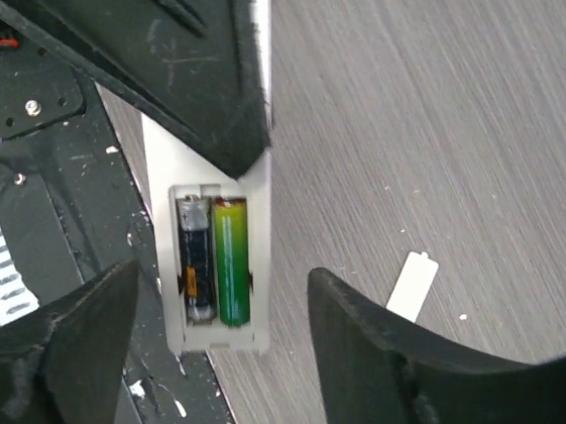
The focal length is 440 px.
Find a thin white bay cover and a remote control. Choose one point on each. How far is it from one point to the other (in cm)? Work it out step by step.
Thin white bay cover: pixel (413, 286), depth ≈ 32.9 cm
Remote control: pixel (213, 173), depth ≈ 12.2 cm
Offset across the image ≈ 15.6 cm
Depth offset = 32.9 − 12.2 = 20.7 cm
Distance = √(offset across the image² + depth offset²) = √(15.6² + 20.7²) = 25.9 cm
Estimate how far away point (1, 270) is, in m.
0.315
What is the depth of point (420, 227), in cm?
33.3
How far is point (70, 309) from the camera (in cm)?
9.9
